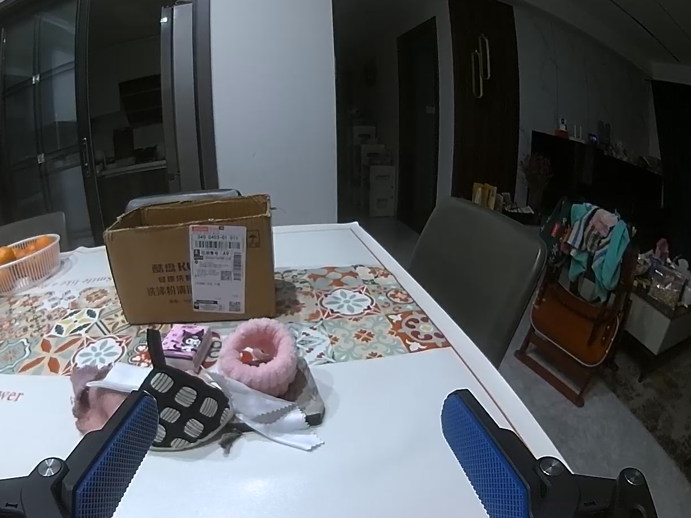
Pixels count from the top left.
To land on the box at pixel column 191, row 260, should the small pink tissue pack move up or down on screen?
up

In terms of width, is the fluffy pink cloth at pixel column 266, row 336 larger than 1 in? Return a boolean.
true

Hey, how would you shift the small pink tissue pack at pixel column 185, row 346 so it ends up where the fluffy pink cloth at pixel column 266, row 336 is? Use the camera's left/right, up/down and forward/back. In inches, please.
right: 3.9 in / up: 0.8 in / back: 2.3 in

